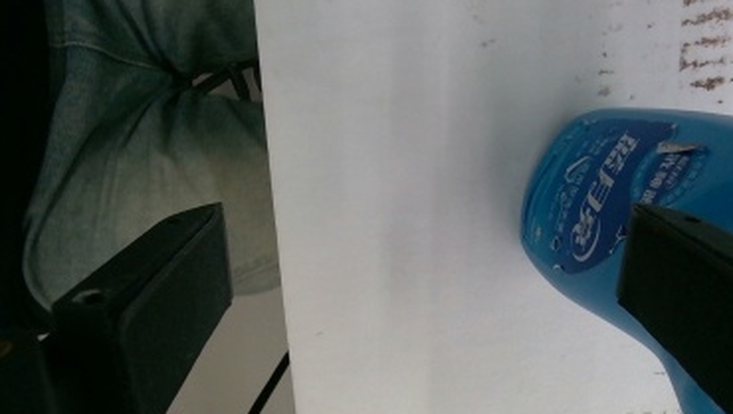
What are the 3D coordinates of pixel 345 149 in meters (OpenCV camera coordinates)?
(-0.011, -0.032, 0.237)

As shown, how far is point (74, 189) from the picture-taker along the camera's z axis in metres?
0.333

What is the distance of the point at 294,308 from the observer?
25.8 cm

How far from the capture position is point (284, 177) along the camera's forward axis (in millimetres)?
242

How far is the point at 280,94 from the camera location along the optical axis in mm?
233

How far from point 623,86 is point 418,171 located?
117 mm

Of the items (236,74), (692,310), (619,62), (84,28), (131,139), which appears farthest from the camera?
(236,74)

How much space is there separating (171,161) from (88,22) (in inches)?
4.48

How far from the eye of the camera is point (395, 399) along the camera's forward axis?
266 millimetres

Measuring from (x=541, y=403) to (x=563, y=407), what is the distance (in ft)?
0.045

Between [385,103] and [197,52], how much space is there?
0.797 feet

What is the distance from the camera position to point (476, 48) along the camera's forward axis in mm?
221

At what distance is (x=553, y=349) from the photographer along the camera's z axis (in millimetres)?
253

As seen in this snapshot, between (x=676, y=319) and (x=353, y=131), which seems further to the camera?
(x=353, y=131)

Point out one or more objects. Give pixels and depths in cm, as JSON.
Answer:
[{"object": "blue bottle", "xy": [599, 195], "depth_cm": 16.4}]

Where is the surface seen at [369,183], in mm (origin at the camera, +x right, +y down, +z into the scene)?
(2, -13, 240)

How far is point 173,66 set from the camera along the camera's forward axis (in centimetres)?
39.2

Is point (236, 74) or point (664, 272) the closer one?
point (664, 272)
